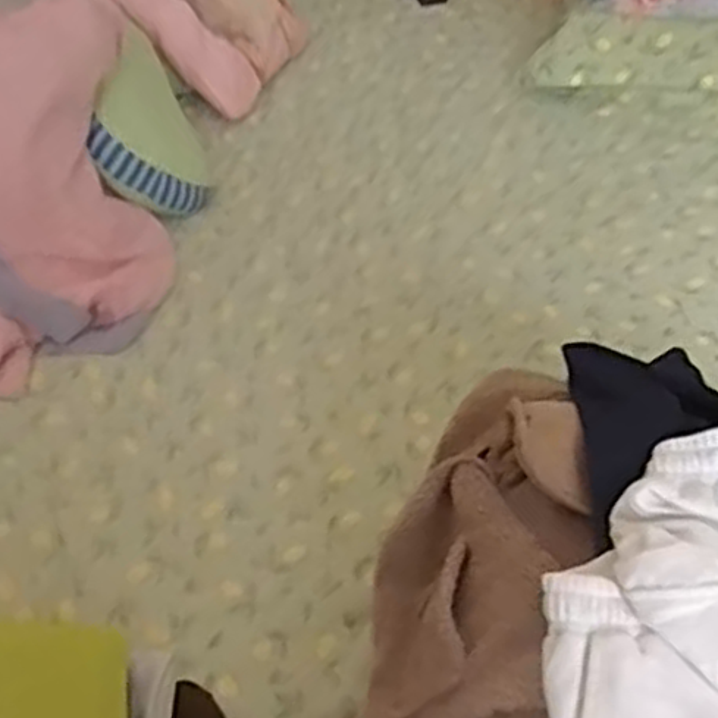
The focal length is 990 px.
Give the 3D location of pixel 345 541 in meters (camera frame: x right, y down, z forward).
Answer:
(-0.013, 0.185, 0.993)

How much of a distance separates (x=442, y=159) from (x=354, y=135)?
0.14 meters

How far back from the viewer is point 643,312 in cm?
126.9

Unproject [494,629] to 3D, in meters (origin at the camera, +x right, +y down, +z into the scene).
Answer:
(0.088, 0.176, 0.629)

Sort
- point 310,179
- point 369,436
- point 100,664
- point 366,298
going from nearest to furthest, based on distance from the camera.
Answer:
point 100,664 < point 369,436 < point 366,298 < point 310,179

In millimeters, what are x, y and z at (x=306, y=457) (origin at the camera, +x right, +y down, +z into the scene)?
(-57, 108, 1072)

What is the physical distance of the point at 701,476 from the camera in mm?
612

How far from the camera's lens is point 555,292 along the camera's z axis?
4.255ft

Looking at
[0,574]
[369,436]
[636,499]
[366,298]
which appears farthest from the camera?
[366,298]

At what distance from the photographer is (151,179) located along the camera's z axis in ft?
4.41

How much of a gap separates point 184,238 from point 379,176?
0.30m

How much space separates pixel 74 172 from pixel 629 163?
79.6 centimetres

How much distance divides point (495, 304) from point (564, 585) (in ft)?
2.38

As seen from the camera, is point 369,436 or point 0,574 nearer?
point 0,574

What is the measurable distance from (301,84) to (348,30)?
6.90 inches

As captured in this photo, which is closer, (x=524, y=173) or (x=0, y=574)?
(x=0, y=574)

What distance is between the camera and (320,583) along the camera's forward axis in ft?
3.13

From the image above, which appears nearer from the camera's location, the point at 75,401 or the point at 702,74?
the point at 75,401

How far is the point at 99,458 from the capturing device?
3.503 ft

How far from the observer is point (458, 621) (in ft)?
2.18

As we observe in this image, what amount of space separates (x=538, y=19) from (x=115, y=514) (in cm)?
120.1

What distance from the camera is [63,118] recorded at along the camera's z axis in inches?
48.09

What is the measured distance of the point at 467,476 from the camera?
0.75 metres
